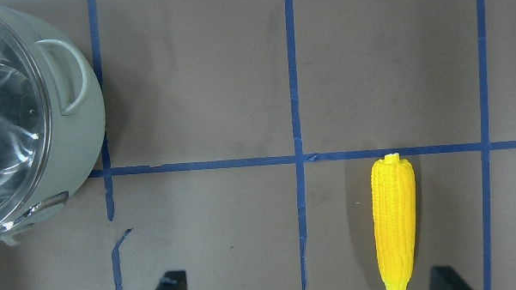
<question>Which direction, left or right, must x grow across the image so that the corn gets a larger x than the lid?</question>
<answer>right</answer>
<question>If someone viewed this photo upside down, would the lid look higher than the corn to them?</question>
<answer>no</answer>
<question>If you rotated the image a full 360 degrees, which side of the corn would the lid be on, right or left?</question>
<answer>left</answer>
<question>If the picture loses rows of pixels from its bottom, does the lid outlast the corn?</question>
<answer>yes</answer>
